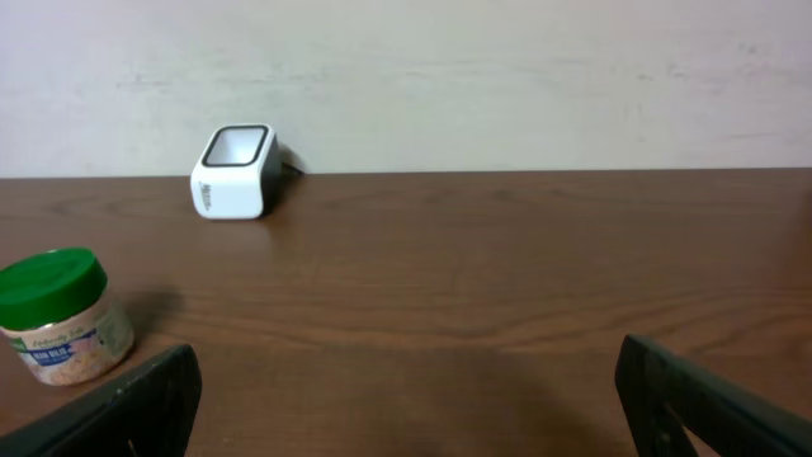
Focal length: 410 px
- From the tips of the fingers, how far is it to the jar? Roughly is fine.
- 30cm
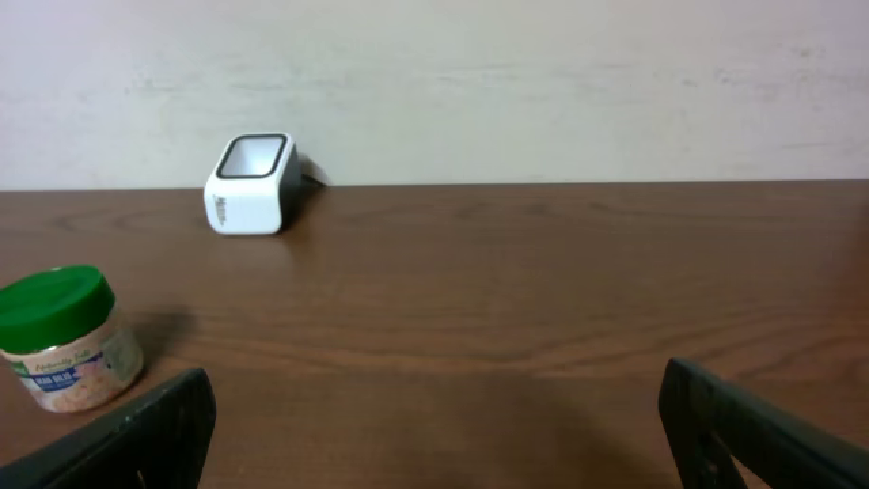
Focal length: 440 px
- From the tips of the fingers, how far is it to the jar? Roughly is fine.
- 30cm
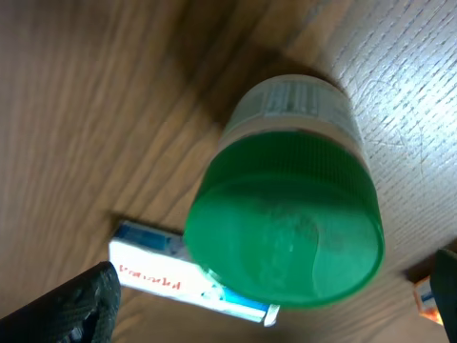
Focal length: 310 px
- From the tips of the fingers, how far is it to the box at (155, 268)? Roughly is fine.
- 15cm
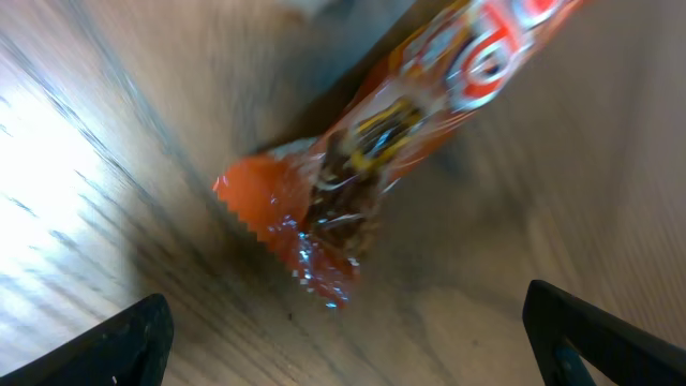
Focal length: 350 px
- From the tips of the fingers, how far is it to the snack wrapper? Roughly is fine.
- 4cm
